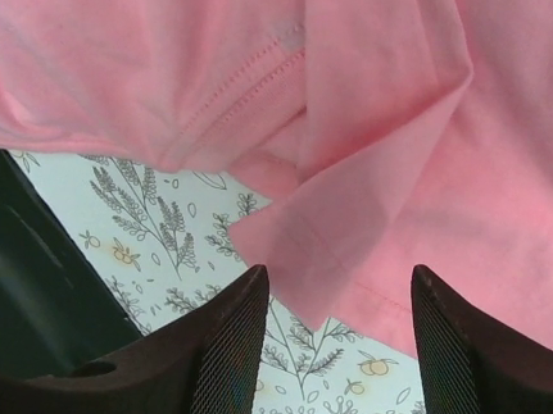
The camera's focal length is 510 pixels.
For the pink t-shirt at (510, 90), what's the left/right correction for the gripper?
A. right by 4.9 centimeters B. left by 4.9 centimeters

A. right by 4.9 centimeters

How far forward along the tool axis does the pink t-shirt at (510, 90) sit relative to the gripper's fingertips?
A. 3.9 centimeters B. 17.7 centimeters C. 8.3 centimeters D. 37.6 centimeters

A. 3.9 centimeters

